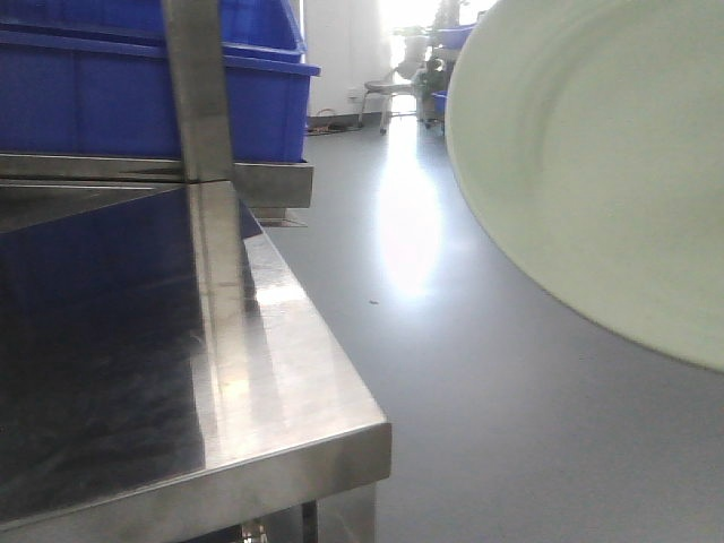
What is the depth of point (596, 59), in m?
0.255
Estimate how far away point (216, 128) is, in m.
0.742
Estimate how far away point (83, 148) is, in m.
0.766
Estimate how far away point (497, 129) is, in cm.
24.7
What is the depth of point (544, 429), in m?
1.441
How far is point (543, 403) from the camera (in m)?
1.525
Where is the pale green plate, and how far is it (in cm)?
(570, 123), 24.1 cm
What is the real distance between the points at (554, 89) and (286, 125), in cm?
65.9
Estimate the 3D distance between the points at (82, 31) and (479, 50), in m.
0.662
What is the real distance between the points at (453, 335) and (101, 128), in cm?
136.4
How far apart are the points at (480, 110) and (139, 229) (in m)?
0.696
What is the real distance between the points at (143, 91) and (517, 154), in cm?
67.9
